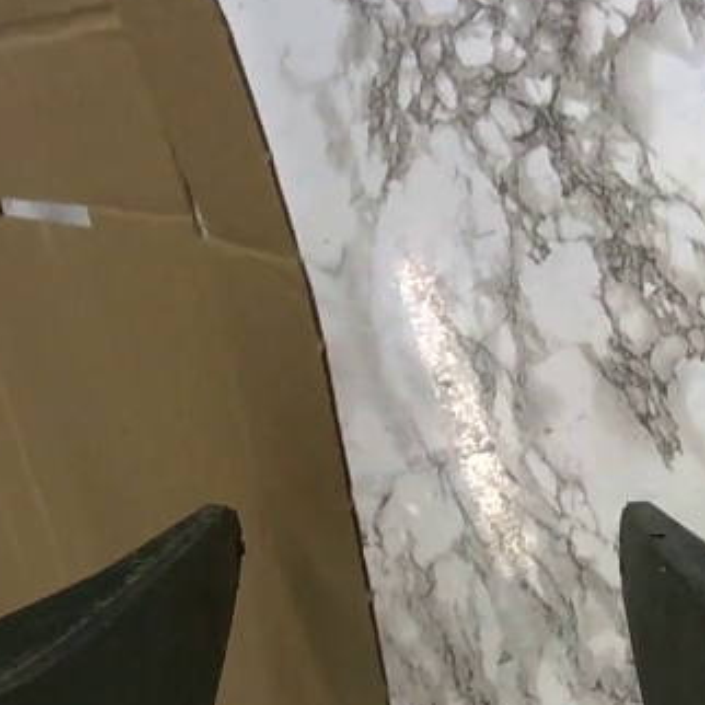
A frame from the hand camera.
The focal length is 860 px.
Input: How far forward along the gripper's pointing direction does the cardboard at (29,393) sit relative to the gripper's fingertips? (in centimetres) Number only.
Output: 6.3
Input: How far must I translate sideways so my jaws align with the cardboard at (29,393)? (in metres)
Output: left 0.103
